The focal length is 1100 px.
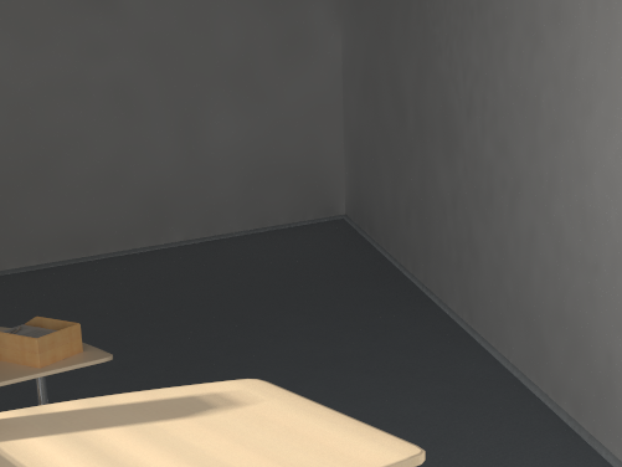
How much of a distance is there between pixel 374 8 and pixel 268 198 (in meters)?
2.11

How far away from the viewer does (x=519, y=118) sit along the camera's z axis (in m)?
5.91

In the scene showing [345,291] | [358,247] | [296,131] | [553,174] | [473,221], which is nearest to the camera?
[553,174]

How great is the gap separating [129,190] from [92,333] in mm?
2431

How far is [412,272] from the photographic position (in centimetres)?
837

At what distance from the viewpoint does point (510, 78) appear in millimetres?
6012

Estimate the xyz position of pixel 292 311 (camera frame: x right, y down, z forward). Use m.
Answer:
(-0.13, 0.53, 7.58)

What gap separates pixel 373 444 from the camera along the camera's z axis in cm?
147

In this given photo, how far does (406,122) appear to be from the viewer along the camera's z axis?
8295mm

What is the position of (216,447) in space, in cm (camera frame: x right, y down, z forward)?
(-13, 29, 148)

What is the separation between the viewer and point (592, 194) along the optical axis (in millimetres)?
5003

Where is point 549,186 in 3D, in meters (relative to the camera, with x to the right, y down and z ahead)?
(1.21, -0.24, 5.53)

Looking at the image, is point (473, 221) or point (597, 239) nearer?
point (597, 239)

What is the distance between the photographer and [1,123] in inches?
343

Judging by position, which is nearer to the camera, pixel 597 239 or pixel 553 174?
pixel 597 239

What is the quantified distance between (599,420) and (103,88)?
548cm

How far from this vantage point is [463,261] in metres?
7.05

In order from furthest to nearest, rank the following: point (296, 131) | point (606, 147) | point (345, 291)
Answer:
point (296, 131)
point (345, 291)
point (606, 147)

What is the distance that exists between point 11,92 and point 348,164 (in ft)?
10.5

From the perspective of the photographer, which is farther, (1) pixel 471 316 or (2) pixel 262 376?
(1) pixel 471 316

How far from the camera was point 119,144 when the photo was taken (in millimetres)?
9314

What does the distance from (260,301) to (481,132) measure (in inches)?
85.6

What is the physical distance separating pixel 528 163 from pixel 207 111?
4.49 m
